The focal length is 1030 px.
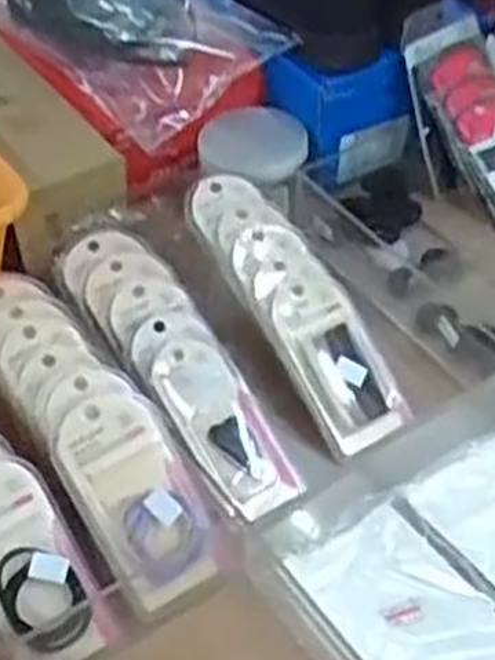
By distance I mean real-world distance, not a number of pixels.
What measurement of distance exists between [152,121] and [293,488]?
354mm

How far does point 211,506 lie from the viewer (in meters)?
0.670

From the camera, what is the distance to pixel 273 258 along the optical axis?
812 millimetres

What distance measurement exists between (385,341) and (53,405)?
0.270 m

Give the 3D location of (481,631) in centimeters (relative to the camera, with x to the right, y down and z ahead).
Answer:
(15.1, 19.3, 64.2)

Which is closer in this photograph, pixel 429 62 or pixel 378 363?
pixel 378 363

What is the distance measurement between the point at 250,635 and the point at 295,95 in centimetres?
50.0

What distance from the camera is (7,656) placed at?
0.622 m

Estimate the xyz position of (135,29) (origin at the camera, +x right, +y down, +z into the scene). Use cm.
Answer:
(-10.0, -26.9, 96.1)

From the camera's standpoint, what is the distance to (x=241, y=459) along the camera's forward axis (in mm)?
717

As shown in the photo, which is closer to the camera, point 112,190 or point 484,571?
point 484,571

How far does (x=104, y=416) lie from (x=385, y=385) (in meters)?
0.225

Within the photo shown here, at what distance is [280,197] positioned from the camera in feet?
2.962

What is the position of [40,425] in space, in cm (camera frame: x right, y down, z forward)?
(-14.3, 6.6, 71.2)

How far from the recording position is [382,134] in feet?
3.048

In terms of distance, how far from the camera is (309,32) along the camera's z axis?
3.083ft

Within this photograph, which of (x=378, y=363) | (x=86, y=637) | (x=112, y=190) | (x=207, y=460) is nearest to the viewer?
(x=86, y=637)

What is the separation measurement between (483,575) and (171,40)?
1.757 ft

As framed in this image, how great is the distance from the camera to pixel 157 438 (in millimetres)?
663

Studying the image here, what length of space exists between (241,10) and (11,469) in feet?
1.581

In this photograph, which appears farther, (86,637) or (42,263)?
(42,263)

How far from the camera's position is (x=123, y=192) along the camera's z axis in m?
0.859

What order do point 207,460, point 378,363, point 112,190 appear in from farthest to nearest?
point 112,190, point 378,363, point 207,460
